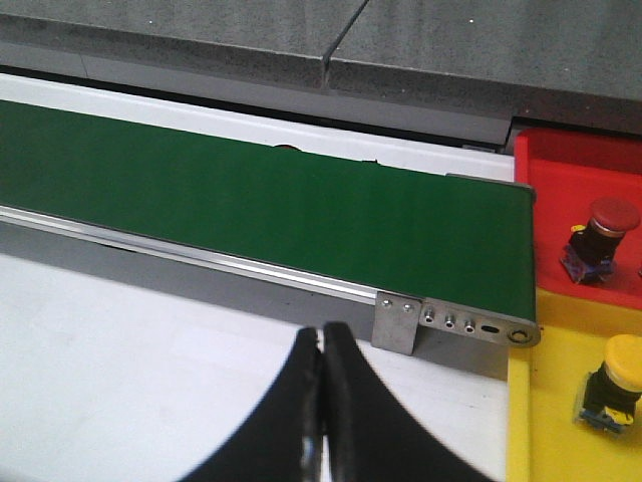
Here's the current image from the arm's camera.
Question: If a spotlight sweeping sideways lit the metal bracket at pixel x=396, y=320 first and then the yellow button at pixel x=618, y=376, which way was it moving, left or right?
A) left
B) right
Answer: B) right

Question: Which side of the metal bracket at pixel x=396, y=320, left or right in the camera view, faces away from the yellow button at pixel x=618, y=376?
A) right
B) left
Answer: B) left

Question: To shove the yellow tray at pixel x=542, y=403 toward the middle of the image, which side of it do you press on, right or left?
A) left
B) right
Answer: B) right

